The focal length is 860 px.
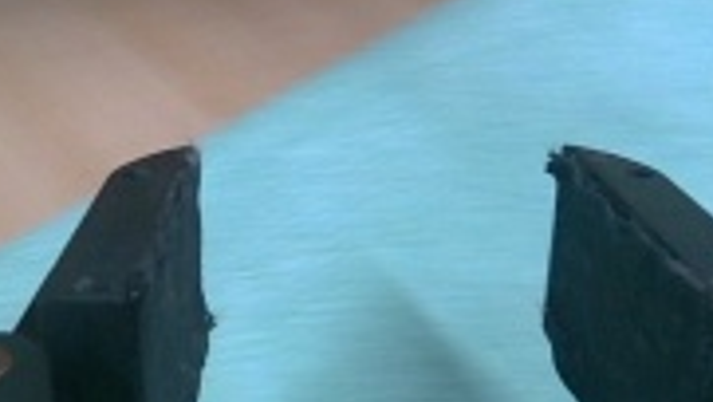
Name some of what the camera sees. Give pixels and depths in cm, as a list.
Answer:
- cloth (577, 88): 17.7 cm

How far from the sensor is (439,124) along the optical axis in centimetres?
17.1

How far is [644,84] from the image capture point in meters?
0.177

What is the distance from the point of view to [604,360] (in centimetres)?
8.4

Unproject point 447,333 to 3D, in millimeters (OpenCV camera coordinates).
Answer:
(15, 22, 145)

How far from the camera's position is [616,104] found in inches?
6.87

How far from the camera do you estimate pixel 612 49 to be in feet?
0.602

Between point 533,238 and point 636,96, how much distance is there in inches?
1.65

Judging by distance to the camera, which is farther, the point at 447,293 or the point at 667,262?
the point at 447,293

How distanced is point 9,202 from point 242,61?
0.184 feet

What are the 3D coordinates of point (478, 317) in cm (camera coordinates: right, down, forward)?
(2.0, 1.9, 14.7)

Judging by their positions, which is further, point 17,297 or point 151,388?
point 17,297

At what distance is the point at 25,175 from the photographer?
164mm

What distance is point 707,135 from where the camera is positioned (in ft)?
0.557

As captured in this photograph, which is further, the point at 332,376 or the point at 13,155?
the point at 13,155

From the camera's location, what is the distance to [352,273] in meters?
0.151

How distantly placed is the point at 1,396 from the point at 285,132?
4.39 inches
